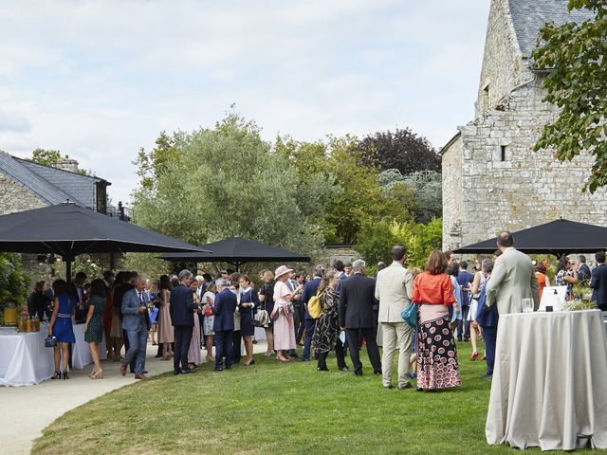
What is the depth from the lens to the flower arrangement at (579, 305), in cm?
754.3
